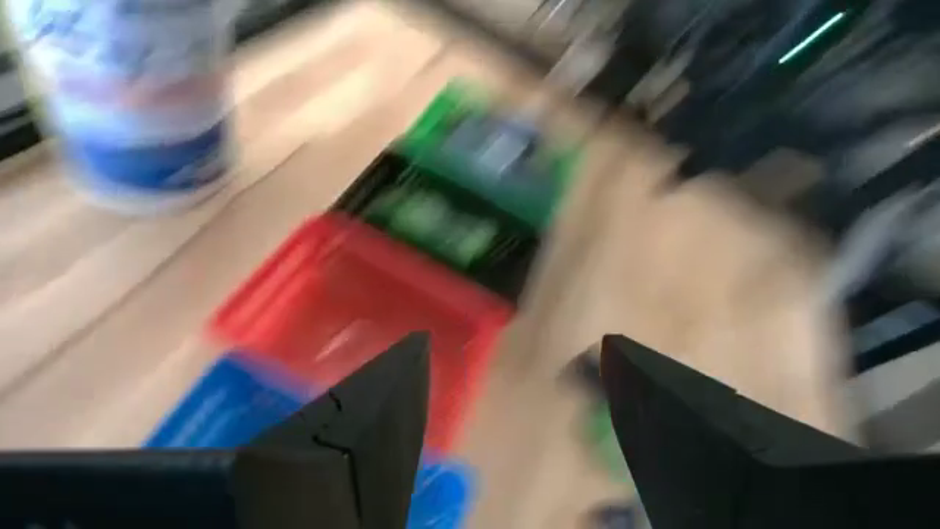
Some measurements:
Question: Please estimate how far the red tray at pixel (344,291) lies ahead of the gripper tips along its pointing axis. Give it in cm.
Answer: 24.1

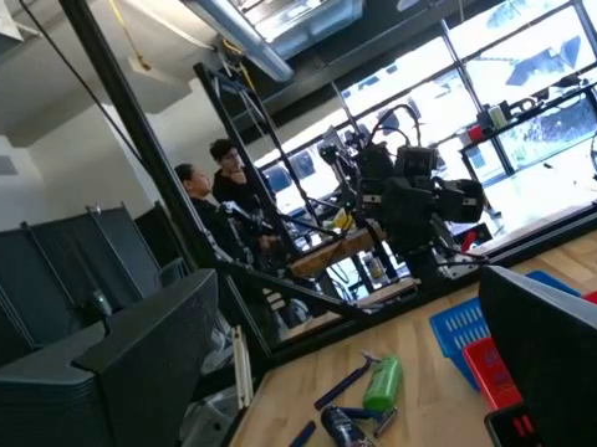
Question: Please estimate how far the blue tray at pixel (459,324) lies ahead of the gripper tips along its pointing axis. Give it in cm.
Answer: 31.6

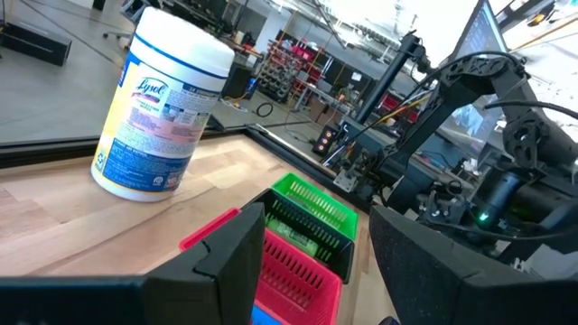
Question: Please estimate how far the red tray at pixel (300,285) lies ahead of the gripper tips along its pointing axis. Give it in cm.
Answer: 16.2

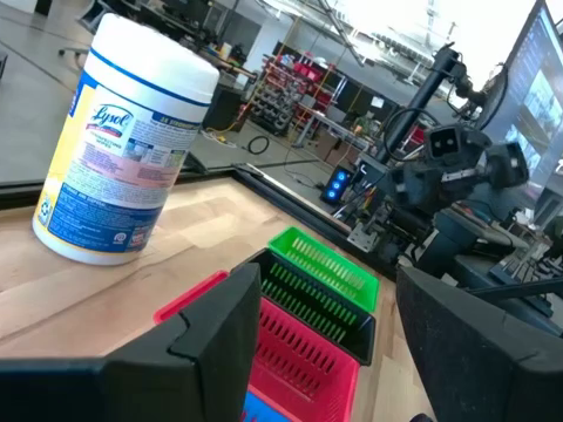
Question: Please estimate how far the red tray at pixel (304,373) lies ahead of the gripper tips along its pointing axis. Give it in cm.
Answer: 16.2

